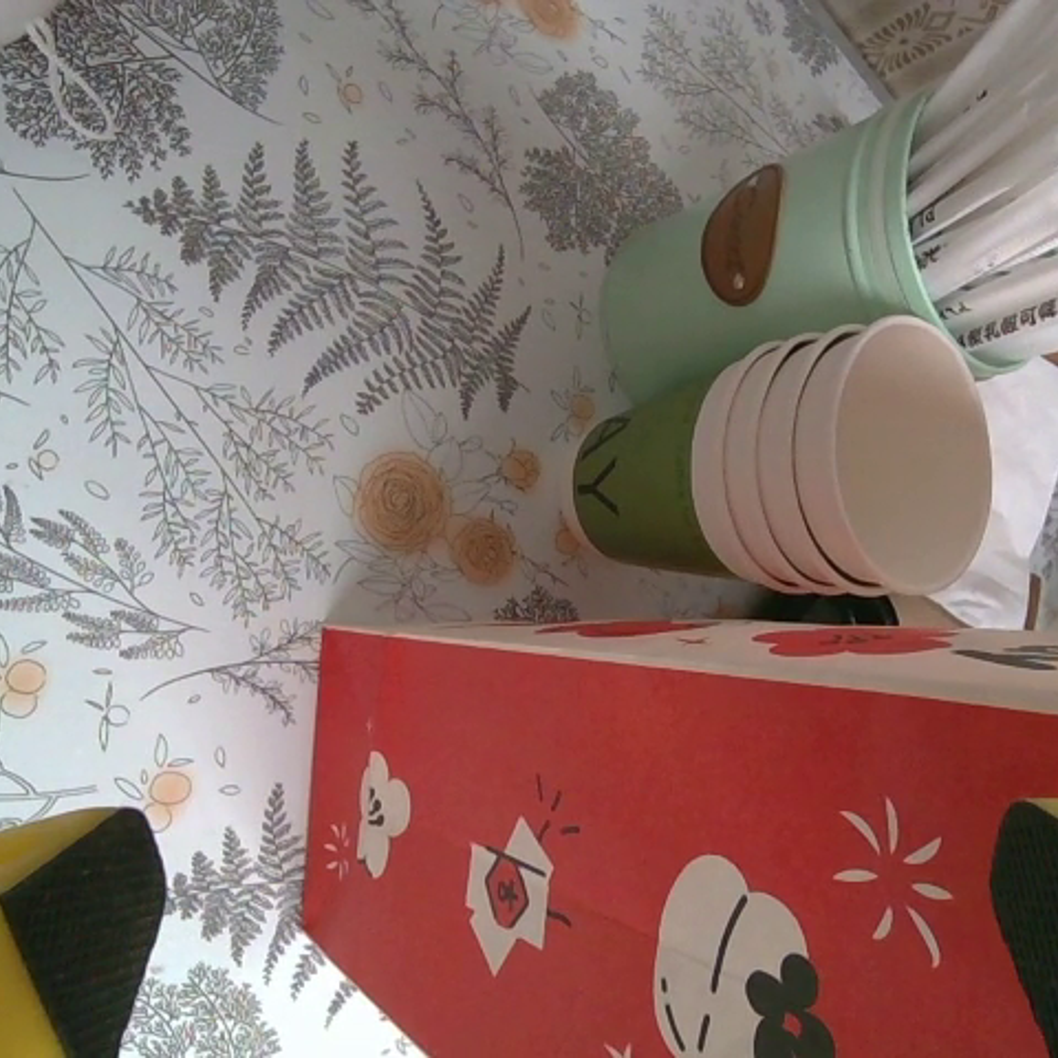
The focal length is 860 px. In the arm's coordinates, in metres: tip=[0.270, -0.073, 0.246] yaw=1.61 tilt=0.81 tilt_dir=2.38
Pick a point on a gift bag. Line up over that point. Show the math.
Gift bag: at (627, 838)
Where the gripper would land: (146, 684)
Offset right in the image ≈ 0.058 m
Offset up in the image ≈ -0.022 m
Image right, in the arm's axes = (cos(yaw), sin(yaw)) = (cos(1.61), sin(1.61)) = (-0.039, 0.999)
Image up, in the arm's axes = (-sin(yaw), cos(yaw)) = (-0.999, -0.039)
Move = offset right * image right + offset up * image up = 0.058 * (-0.039, 0.999) + (-0.022) * (-0.999, -0.039) = (0.020, 0.059) m
New position = tip + move = (0.270, -0.073) + (0.020, 0.059) = (0.290, -0.014) m
Distance to move = sqrt(0.020^2 + 0.059^2) = 0.062 m
Lined up to begin with (within 0.02 m)? 0.062 >= 0.02, so no
